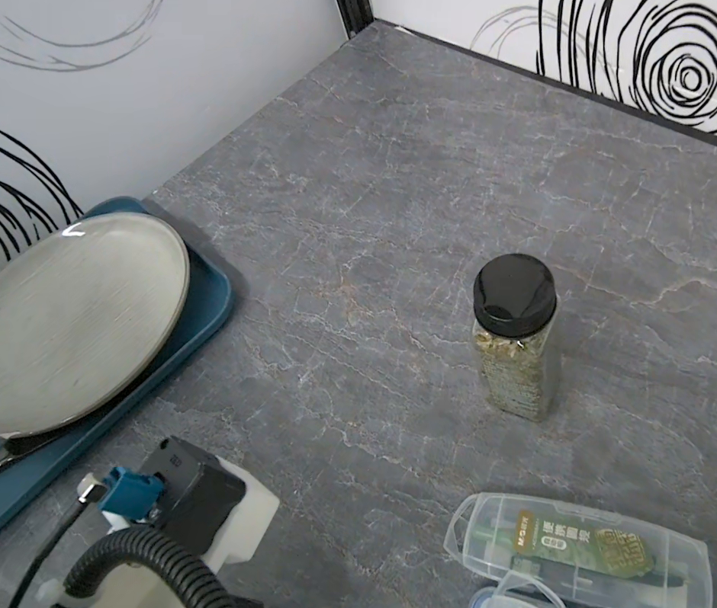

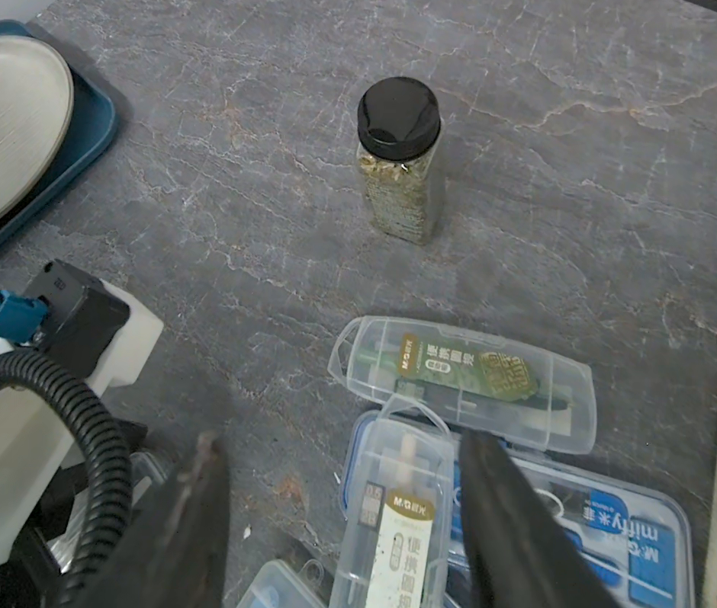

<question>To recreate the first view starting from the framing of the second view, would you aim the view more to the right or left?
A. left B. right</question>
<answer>A. left</answer>
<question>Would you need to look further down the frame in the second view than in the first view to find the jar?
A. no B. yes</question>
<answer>A. no</answer>
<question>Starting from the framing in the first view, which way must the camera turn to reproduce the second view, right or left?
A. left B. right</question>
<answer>B. right</answer>
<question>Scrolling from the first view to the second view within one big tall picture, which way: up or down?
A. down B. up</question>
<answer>A. down</answer>
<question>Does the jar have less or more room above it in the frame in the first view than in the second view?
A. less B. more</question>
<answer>B. more</answer>
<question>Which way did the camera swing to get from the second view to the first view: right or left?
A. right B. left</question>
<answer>B. left</answer>
